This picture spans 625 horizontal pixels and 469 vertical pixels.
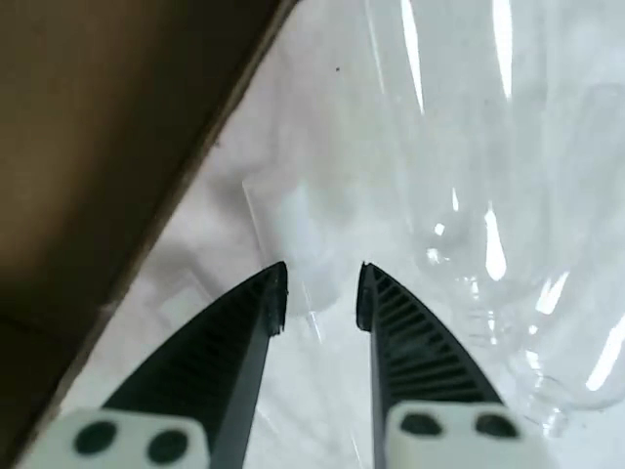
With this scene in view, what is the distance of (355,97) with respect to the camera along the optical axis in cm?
13.6

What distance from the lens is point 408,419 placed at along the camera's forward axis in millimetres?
81

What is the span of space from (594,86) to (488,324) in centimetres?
8.9

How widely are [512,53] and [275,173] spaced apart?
82 mm

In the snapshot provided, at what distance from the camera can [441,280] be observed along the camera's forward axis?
158 millimetres

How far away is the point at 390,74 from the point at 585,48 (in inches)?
2.47

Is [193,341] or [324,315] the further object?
[324,315]

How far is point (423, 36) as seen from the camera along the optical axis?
0.434 feet

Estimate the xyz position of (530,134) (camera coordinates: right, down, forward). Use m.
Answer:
(0.069, -0.033, 0.145)

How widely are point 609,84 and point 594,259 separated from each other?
0.06 meters

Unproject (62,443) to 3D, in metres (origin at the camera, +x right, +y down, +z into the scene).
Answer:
(-0.043, 0.034, 0.072)

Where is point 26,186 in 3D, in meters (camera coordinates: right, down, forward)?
(-0.092, -0.015, 0.139)

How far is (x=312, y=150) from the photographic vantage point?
0.458 feet

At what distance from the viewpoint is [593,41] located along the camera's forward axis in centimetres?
13.8

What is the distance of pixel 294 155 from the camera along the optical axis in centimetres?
14.0

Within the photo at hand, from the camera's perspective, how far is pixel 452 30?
0.435 feet

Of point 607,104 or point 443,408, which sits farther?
point 607,104

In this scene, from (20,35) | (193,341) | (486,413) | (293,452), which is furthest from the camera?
(293,452)

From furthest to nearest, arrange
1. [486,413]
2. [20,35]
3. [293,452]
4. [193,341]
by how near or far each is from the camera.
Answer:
[293,452]
[20,35]
[193,341]
[486,413]

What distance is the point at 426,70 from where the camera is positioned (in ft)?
0.44

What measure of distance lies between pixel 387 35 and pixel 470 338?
11.1 centimetres

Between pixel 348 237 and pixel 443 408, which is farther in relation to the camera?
pixel 348 237

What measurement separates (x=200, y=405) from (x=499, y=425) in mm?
56
